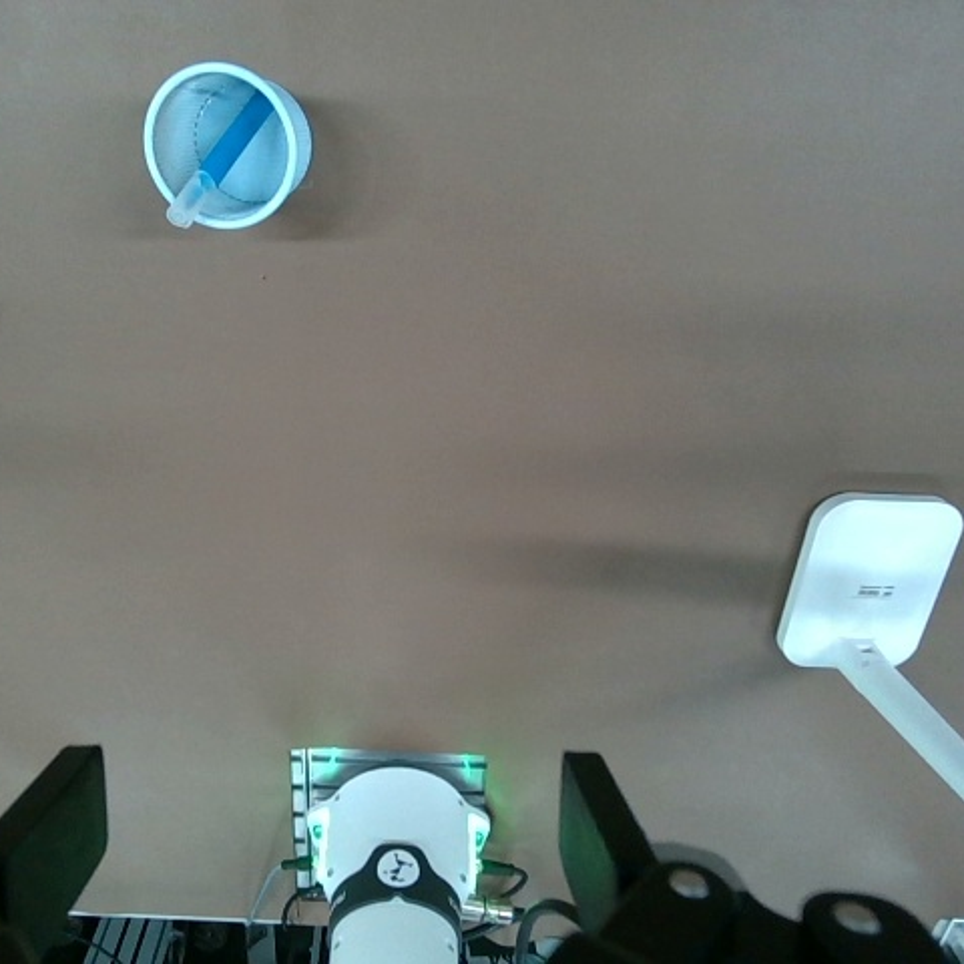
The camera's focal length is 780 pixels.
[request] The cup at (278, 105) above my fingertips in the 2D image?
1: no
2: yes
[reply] 2
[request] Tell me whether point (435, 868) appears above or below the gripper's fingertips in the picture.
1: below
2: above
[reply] 1
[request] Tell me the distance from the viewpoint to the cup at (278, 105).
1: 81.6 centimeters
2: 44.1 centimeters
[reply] 2
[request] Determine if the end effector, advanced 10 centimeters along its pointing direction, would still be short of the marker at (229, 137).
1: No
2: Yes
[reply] 2
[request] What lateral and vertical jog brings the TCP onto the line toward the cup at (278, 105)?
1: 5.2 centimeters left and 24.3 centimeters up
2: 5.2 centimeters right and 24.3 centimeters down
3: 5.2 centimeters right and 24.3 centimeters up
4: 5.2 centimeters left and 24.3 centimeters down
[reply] 1
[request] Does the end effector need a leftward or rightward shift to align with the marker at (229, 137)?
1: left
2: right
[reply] 1
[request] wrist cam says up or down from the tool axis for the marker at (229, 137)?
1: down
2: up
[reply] 2
